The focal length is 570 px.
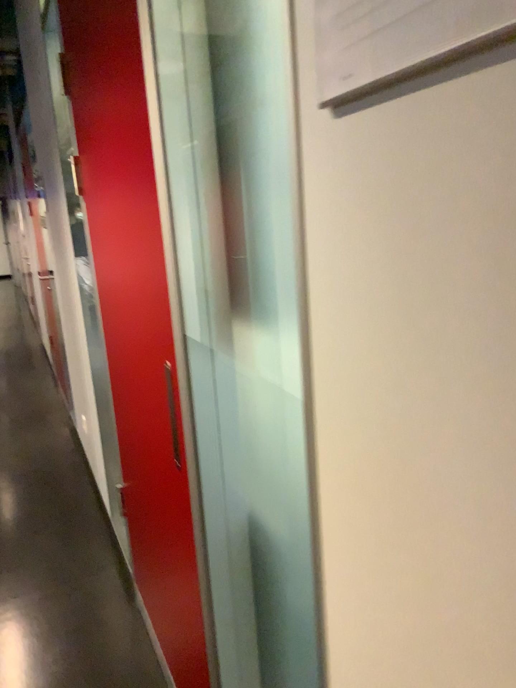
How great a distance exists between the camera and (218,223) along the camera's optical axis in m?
0.96

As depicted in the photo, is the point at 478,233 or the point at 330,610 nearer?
the point at 478,233

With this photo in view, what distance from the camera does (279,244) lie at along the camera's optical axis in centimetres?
88

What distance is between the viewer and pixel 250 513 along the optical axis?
106cm

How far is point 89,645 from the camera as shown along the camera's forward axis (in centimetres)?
197

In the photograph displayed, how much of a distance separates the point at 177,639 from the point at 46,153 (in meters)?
1.83

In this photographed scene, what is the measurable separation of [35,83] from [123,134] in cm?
131

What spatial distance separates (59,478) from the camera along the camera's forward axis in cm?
332

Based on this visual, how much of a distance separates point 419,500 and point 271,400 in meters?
0.55

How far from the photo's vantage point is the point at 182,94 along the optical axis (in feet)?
3.06

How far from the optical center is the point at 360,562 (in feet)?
1.75

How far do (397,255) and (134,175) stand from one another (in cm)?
85

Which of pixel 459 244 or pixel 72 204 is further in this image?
pixel 72 204

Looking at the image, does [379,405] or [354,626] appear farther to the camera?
[354,626]

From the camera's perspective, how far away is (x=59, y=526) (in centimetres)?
278

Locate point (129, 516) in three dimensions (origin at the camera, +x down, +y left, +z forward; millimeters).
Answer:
(571, 407, 1816)

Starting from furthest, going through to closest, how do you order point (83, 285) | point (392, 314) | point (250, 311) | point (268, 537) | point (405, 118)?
point (83, 285) → point (268, 537) → point (250, 311) → point (392, 314) → point (405, 118)

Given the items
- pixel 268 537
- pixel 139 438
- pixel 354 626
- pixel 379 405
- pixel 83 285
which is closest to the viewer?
pixel 379 405

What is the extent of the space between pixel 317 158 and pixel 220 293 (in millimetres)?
488

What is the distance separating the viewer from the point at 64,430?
4.06m

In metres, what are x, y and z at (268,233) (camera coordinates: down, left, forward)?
(-0.16, -0.02, 0.90)

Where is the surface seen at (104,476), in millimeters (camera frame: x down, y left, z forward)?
(630, 687, 2580)

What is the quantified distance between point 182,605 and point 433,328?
117cm
